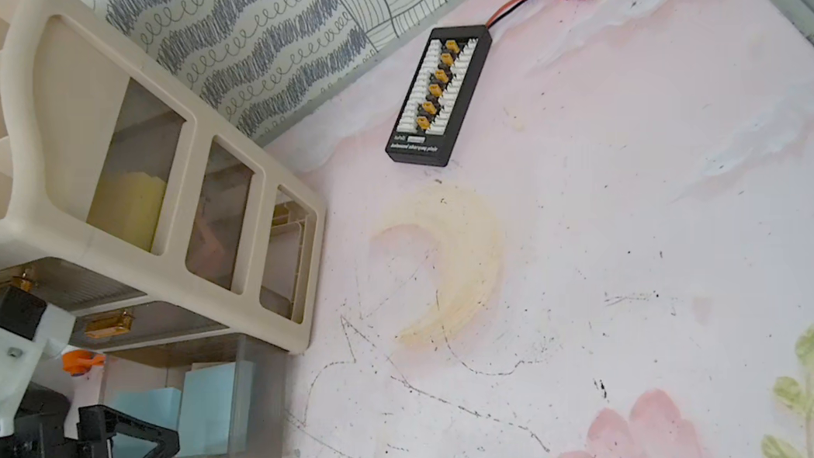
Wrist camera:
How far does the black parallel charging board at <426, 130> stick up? It's 1.9 centimetres tall.
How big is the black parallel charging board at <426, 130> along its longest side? around 14.7 centimetres
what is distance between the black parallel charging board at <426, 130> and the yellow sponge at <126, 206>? It comes to 26.7 centimetres.
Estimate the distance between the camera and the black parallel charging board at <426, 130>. Close to 51.2 centimetres.
